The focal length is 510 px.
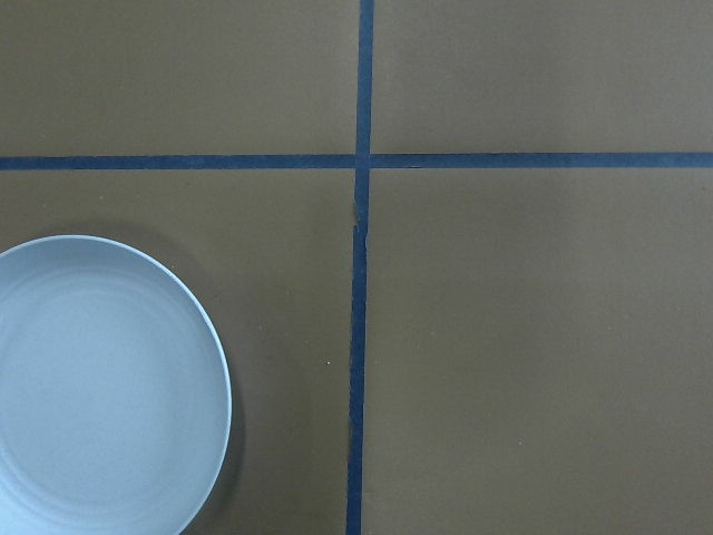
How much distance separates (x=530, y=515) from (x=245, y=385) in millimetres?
213

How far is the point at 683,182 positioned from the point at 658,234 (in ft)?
0.13

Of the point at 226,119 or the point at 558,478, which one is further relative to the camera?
the point at 226,119

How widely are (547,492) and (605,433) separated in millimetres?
55

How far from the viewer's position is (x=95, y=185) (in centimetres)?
38.3

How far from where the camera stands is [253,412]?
0.36 meters

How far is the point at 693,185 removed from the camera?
1.122 feet

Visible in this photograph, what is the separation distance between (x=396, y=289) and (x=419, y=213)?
0.06 m

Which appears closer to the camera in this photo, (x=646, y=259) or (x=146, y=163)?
(x=646, y=259)

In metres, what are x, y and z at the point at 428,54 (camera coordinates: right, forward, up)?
(0.050, 0.362, 0.149)

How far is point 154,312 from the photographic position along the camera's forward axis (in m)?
0.37

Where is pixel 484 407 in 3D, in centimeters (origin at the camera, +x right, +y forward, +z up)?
(8.5, 34.9, -9.6)

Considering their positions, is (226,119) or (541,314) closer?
(541,314)

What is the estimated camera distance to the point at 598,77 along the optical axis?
351 mm

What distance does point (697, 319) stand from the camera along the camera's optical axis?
1.111 feet

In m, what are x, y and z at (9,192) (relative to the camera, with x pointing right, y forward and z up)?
(-0.264, 0.390, 0.056)

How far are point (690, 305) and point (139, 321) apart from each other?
1.239 feet

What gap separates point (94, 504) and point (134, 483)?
3.4cm

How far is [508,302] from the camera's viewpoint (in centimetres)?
35.0

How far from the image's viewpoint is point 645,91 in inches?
13.67

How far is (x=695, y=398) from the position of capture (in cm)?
33.7
